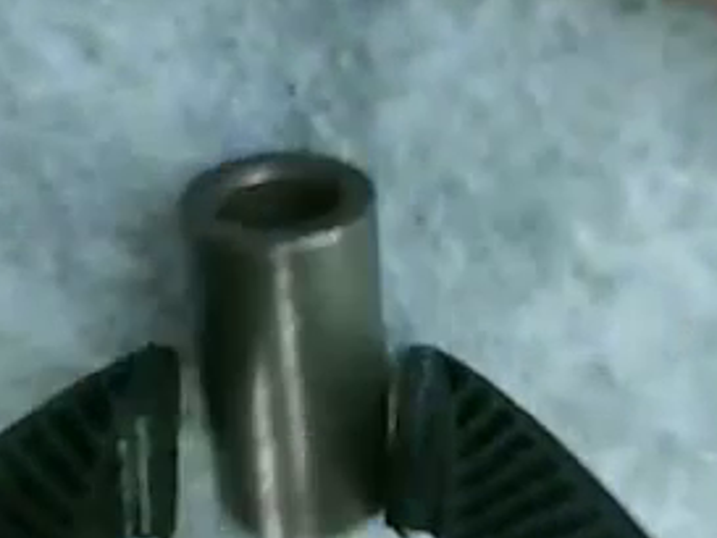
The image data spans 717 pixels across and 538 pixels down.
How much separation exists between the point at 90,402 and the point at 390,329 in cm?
3.1

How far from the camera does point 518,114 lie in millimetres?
112

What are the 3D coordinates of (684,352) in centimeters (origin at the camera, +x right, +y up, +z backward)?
(3.3, -0.8, -12.6)

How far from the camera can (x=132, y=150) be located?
0.112 metres

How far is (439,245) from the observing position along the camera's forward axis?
119mm

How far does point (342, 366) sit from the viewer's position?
10.7cm

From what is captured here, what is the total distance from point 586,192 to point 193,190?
3.8 centimetres

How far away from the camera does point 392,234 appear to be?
0.118 m

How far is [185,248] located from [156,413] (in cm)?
1.7

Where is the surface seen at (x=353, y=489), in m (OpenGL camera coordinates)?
(-0.001, -0.021, -0.114)

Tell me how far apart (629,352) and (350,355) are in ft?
0.111

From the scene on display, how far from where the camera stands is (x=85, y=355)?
124 mm

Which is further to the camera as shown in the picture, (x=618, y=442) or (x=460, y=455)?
(x=618, y=442)

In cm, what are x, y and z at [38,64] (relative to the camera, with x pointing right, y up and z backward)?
(-3.0, 1.9, -10.7)

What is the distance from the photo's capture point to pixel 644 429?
0.131 metres

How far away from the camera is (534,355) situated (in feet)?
0.412

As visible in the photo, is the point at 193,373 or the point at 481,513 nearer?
the point at 481,513

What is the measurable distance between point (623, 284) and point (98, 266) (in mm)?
53

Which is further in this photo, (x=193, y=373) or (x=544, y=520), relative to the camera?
(x=193, y=373)

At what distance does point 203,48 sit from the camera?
10.7 cm

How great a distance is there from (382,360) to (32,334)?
3.7 centimetres
